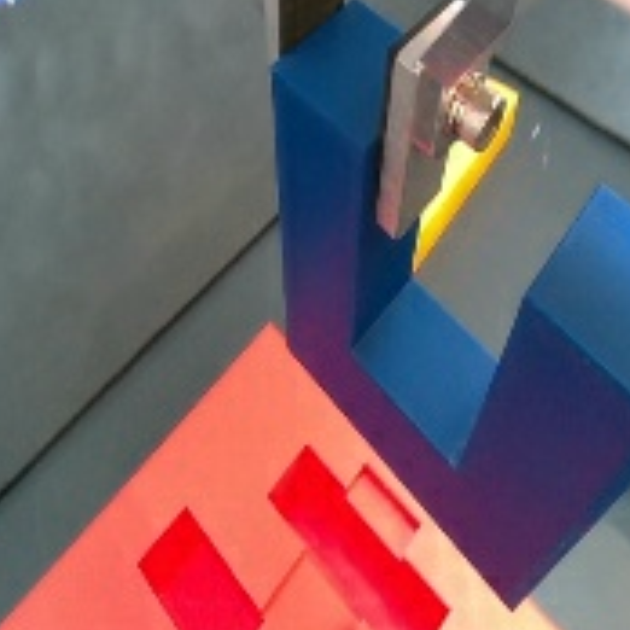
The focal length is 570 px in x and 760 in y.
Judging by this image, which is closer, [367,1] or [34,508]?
[34,508]

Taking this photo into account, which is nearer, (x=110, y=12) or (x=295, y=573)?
(x=295, y=573)

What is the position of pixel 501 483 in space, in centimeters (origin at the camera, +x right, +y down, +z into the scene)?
(5.2, 3.5, 16.0)

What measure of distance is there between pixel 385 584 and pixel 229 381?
132mm

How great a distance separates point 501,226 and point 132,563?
35.0 cm

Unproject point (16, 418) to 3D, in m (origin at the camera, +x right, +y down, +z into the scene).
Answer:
(-0.202, 0.052, 0.386)

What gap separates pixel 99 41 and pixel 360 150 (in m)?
0.339

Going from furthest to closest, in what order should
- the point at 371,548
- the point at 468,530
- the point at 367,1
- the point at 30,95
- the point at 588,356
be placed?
the point at 367,1, the point at 30,95, the point at 371,548, the point at 468,530, the point at 588,356

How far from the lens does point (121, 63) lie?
0.412 m

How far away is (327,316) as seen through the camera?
0.633 ft

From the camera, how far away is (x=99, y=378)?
0.414 meters

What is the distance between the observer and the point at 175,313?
0.443 meters

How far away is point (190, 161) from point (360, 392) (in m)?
0.286

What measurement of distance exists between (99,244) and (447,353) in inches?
11.75

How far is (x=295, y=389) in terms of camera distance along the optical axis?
14.09 inches

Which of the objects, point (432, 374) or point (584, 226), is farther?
point (432, 374)

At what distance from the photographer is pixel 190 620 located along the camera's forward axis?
0.344 metres

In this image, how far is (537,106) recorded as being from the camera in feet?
1.820

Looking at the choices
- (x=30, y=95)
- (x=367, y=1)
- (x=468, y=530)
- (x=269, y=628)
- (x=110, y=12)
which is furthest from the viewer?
(x=367, y=1)

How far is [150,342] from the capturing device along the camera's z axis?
1.448 ft

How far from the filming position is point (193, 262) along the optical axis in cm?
44.9

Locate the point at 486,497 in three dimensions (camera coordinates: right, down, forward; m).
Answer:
(0.051, 0.040, 0.170)

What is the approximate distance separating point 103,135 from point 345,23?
1.001 feet
